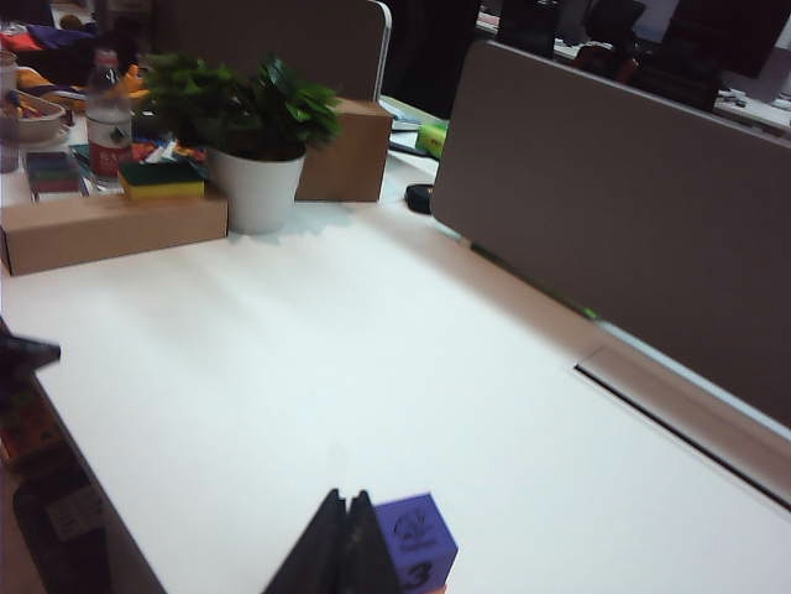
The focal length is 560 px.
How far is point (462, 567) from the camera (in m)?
0.491
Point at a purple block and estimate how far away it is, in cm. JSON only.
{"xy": [422, 545], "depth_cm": 38.8}
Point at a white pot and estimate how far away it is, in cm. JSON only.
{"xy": [260, 188], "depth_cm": 86.1}
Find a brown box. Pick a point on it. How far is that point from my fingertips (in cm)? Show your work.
Where the fingertips would meet: pixel (350, 514), depth ≈ 9.6 cm
Brown box: pixel (341, 172), depth ≈ 104.6 cm
Ahead = object depth − fingertip depth = 104.6 − 9.6 = 95.0 cm
Right of the fingertips ≈ -10.4 cm
Down from the fingertips ≈ -26.5 cm
Distance = √(ahead² + right² + down²) = √(95.0² + (-10.4)² + (-26.5)²) = 99.2 cm
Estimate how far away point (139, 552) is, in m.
0.449
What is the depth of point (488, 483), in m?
0.576
